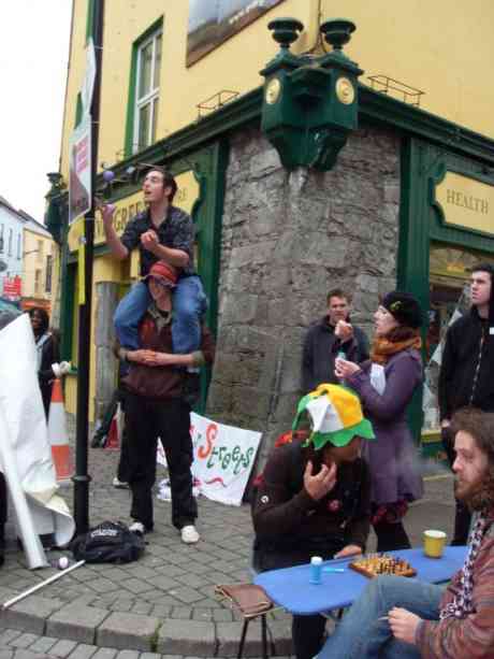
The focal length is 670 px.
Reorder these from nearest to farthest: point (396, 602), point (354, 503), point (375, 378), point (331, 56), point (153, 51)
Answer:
point (396, 602), point (354, 503), point (375, 378), point (331, 56), point (153, 51)

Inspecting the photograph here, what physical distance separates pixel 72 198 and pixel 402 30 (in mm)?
4341

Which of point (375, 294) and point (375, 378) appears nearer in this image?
point (375, 378)

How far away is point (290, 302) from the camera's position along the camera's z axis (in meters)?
6.12

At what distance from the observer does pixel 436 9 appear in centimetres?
739

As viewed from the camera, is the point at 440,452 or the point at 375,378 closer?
the point at 375,378

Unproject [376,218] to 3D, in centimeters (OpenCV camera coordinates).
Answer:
(129, -111, 669)

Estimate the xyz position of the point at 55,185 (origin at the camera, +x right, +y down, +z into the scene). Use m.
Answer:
(-3.60, -2.70, 12.56)

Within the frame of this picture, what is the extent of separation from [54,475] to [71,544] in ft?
1.48

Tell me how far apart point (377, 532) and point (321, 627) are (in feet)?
3.48

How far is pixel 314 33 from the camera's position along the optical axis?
20.2 feet

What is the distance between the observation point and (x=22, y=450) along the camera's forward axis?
4.23 meters

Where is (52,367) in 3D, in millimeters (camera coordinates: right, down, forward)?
(-1881, 363, 6453)

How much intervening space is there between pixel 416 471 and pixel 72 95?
11.2 meters

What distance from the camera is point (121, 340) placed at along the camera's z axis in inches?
180

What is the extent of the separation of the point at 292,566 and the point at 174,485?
181 centimetres

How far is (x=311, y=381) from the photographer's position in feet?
18.7

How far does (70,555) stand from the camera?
425cm

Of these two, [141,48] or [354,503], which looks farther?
[141,48]

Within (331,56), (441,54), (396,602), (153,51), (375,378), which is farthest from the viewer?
(153,51)

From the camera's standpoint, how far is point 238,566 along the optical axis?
13.9 ft

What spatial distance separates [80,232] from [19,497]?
1716 mm

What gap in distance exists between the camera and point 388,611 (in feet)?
7.43
